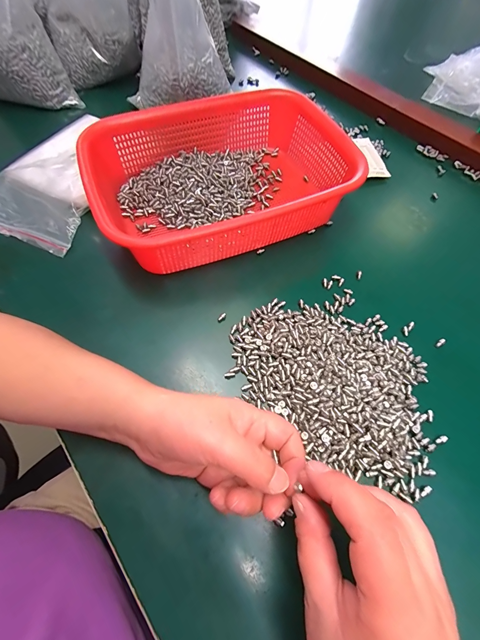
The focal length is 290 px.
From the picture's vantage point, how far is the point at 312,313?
300mm

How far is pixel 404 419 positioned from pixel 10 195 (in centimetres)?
51.7

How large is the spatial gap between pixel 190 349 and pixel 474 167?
0.494 m

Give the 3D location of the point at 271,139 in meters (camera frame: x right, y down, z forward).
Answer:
(0.046, -0.261, 0.421)

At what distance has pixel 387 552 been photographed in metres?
0.128

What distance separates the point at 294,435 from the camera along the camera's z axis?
0.693 ft

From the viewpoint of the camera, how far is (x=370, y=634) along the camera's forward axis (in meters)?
0.124

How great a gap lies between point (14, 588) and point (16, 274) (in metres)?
0.273

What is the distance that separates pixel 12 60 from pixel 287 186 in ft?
1.399

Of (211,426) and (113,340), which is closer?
(211,426)

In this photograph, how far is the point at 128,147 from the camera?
0.358 metres

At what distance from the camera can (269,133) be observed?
41.3 cm

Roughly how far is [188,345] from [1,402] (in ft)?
0.860

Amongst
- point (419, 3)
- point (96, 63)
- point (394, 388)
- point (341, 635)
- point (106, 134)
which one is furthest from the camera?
point (419, 3)

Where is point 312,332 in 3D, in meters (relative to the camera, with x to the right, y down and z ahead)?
(0.072, 0.013, 0.287)

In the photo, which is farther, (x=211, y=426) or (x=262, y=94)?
(x=262, y=94)

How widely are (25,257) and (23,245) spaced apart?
0.059 feet

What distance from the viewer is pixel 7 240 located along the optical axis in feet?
1.102

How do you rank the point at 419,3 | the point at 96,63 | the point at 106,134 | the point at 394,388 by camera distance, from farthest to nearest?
the point at 419,3, the point at 96,63, the point at 106,134, the point at 394,388

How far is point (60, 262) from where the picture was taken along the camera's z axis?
1.074 feet

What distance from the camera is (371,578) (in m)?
0.126

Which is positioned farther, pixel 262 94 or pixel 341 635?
pixel 262 94

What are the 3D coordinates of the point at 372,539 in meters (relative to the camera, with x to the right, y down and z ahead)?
(0.059, 0.098, 0.130)
